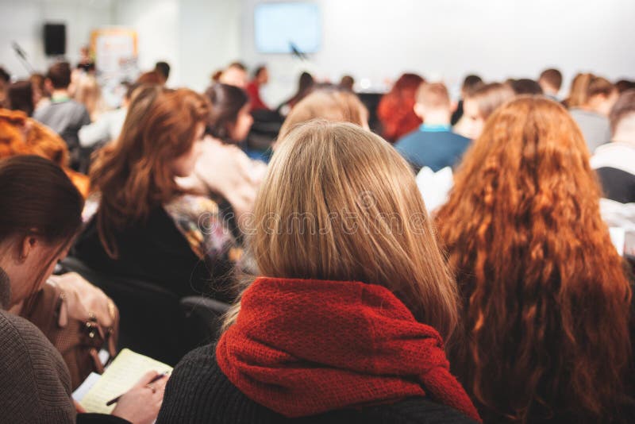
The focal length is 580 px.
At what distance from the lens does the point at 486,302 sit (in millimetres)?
1681

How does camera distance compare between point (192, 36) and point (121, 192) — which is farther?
point (192, 36)

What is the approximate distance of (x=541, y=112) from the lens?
171cm

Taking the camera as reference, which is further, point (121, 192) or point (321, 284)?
point (121, 192)

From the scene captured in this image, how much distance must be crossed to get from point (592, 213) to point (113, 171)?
1.73 m

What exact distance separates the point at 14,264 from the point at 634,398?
1738 mm

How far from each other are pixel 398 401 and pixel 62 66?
4.87m

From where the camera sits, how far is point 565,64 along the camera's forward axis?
28.4ft

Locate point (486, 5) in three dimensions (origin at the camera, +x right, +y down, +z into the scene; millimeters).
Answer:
(2688, -3267, 9203)

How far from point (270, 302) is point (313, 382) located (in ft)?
0.45

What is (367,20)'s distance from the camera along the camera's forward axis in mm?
10391

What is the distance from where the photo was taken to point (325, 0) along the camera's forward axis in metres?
10.8

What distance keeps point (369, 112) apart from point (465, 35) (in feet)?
8.31

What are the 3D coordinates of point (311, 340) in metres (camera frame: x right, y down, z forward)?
(-0.01, 0.18, 0.84)

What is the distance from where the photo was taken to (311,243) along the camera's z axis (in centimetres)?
91

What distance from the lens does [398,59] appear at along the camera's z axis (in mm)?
10188

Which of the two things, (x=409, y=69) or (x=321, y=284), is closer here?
(x=321, y=284)

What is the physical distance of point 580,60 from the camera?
856 centimetres

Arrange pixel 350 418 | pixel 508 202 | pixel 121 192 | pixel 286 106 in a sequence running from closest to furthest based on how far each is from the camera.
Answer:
pixel 350 418, pixel 508 202, pixel 121 192, pixel 286 106

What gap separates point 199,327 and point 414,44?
8.95 metres

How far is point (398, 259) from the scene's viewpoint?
94cm

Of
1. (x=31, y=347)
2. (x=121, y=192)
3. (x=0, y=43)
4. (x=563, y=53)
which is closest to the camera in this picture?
(x=31, y=347)

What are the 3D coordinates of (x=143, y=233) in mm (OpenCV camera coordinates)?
(-683, 82, 2273)
